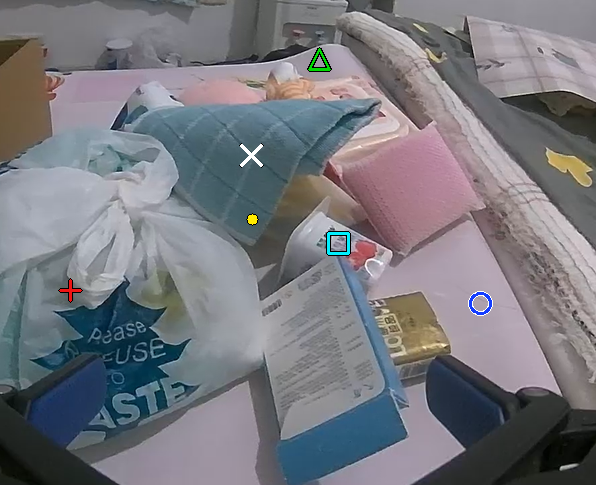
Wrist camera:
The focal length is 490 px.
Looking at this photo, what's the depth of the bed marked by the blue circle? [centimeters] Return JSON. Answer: {"value_cm": 40.0}
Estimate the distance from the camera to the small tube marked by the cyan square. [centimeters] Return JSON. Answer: {"value_cm": 36.6}
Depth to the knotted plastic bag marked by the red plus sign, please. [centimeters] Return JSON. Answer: {"value_cm": 24.2}
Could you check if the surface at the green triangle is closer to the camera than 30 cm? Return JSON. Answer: {"value": false}
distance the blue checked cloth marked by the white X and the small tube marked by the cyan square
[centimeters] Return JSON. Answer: {"value_cm": 9.1}
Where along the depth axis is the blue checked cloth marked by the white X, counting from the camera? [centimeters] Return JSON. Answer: {"value_cm": 33.3}
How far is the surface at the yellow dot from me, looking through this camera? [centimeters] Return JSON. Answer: {"value_cm": 34.8}
